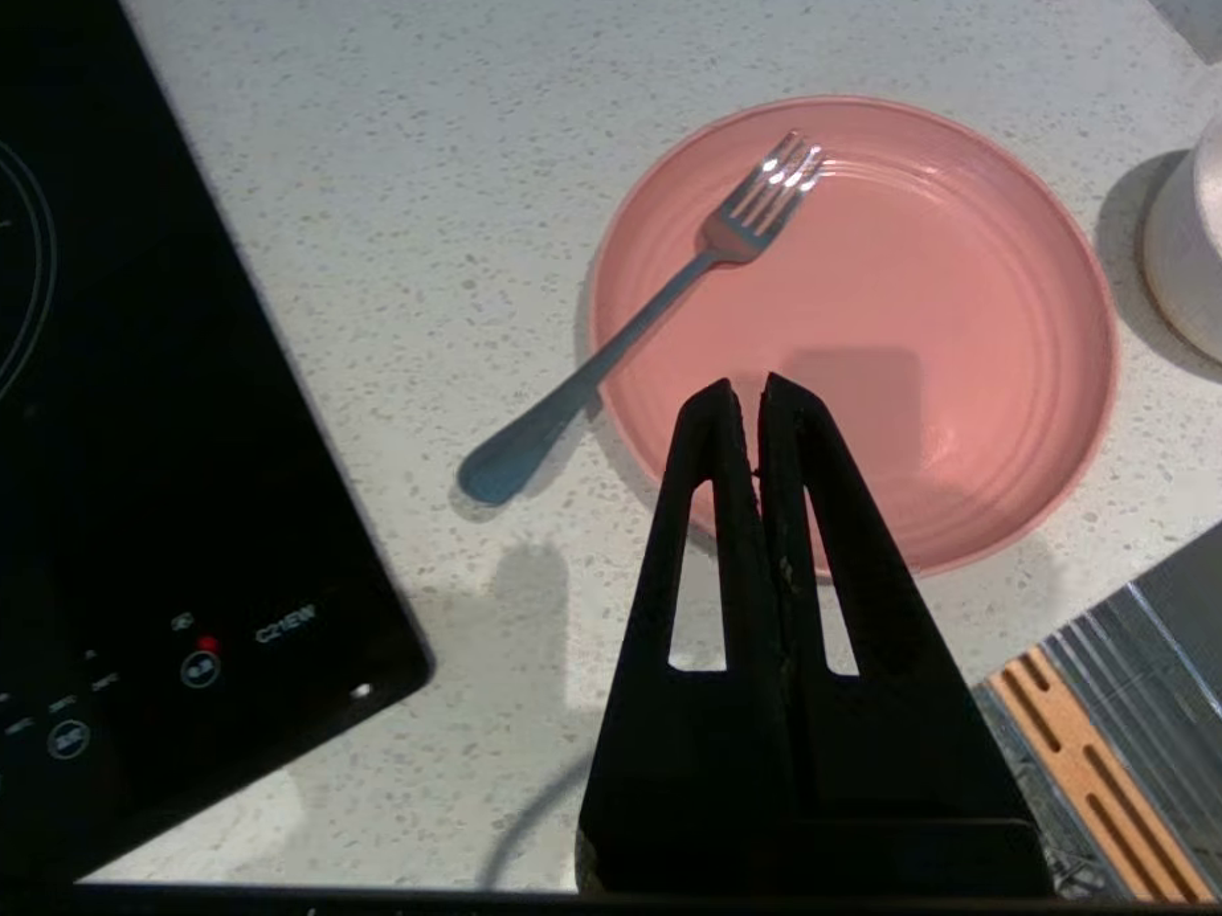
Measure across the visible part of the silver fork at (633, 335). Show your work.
True size ≈ 20.2 cm
Edge pixels: (473, 497), (820, 148)
Apparent size = √((820 − 473)² + (497 − 148)²) = 492 px
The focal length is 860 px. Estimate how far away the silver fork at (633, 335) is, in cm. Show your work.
Depth = focal length × true size ÷ apparent size = 860 × 20.2 ÷ 492 = 35.3 cm
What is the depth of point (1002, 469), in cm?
31.0
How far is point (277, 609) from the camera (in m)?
0.307
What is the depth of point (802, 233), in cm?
35.2
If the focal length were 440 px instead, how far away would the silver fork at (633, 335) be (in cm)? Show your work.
Depth = focal length × true size ÷ apparent size = 440 × 20.2 ÷ 492 = 18.1 cm
